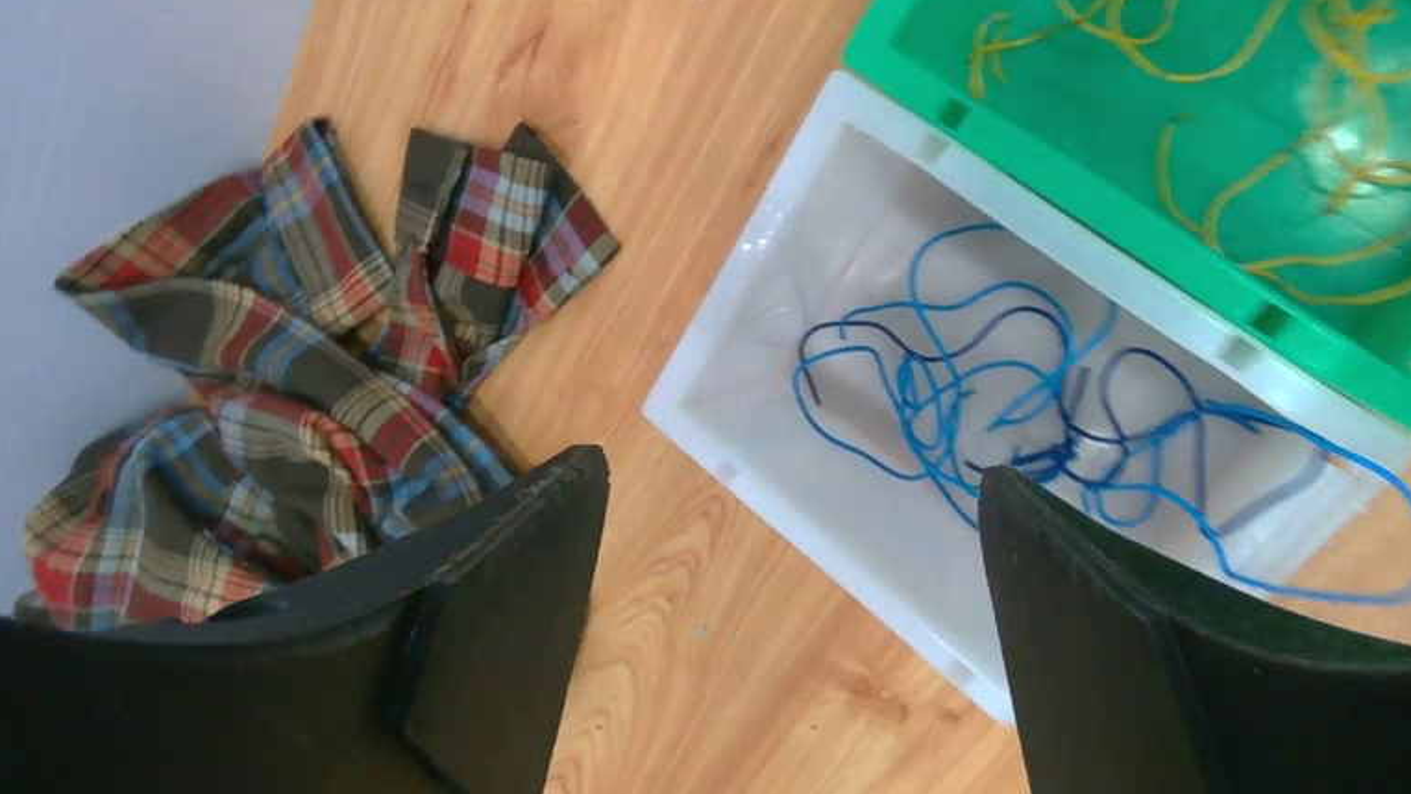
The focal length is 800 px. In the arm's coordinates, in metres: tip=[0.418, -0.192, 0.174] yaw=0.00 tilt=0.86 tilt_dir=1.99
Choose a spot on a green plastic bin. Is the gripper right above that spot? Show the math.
Green plastic bin: at (1066, 124)
Going straight down, the gripper lands at: (978, 385)
Offset right in the image ≈ 0.026 m
Offset up in the image ≈ 0.088 m
Image right, in the arm's axes = (cos(yaw), sin(yaw)) = (cos(0.00), sin(0.00)) = (1.000, 0.000)
Image up, in the arm's axes = (-sin(yaw), cos(yaw)) = (0.000, 1.000)
Move = offset right × image right + offset up × image up = 0.026 × (1.000, 0.000) + 0.088 × (0.000, 1.000) = (0.026, 0.088) m
New position = tip + move = (0.418, -0.192) + (0.026, 0.088) = (0.444, -0.104) m
Distance to move = √(0.026² + 0.088²) = 0.092 m
Lined up (within 0.02 m)? 0.092 ≥ 0.02, so no
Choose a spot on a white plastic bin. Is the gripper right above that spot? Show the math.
White plastic bin: at (875, 184)
Going straight down, the gripper lands at: (978, 385)
Offset right in the image ≈ -0.028 m
Offset up in the image ≈ 0.068 m
Image right, in the arm's axes = (cos(yaw), sin(yaw)) = (cos(0.00), sin(0.00)) = (1.000, 0.000)
Image up, in the arm's axes = (-sin(yaw), cos(yaw)) = (0.000, 1.000)
Move = offset right × image right + offset up × image up = -0.028 × (1.000, 0.000) + 0.068 × (0.000, 1.000) = (-0.028, 0.068) m
New position = tip + move = (0.418, -0.192) + (-0.028, 0.068) = (0.390, -0.124) m
Distance to move = √((-0.028)² + 0.068²) = 0.074 m
Lined up (within 0.02 m)? 0.074 ≥ 0.02, so no
